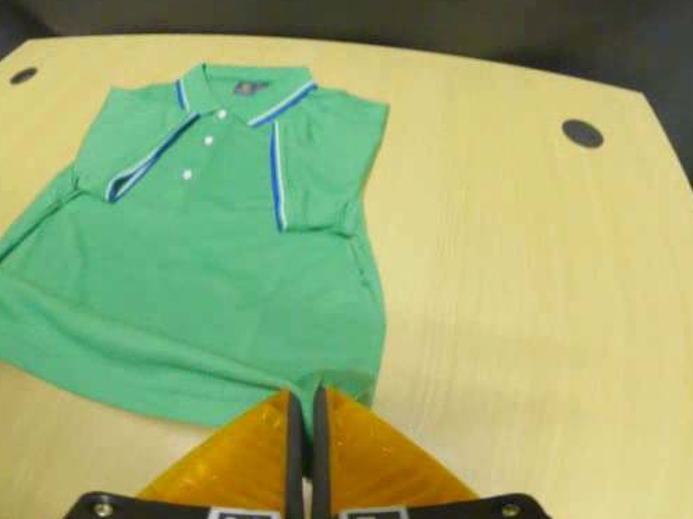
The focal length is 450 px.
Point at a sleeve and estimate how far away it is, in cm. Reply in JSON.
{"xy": [323, 146], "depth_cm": 44.8}
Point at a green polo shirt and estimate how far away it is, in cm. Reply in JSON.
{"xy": [174, 290], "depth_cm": 33.4}
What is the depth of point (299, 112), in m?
0.499
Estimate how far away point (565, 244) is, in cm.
34.3
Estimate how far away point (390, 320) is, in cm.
30.8
